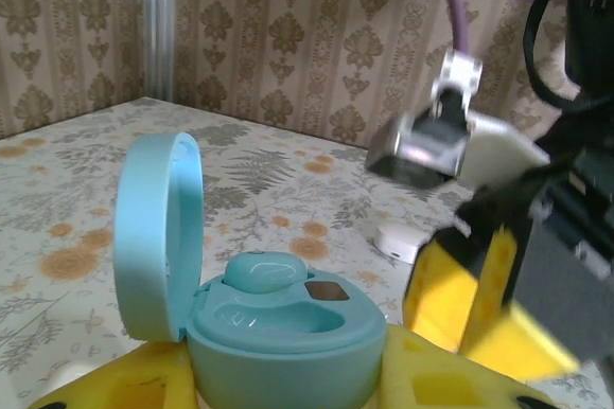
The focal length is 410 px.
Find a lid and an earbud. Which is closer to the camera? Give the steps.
Lid: at (159, 200), depth ≈ 6.2 cm
Earbud: at (251, 272), depth ≈ 9.3 cm
Comparison: 6.2 < 9.3
Closer: lid
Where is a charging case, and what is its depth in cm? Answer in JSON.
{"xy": [284, 338], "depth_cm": 6.7}
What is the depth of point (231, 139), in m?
0.674
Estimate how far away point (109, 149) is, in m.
0.574
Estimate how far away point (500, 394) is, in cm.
6.2
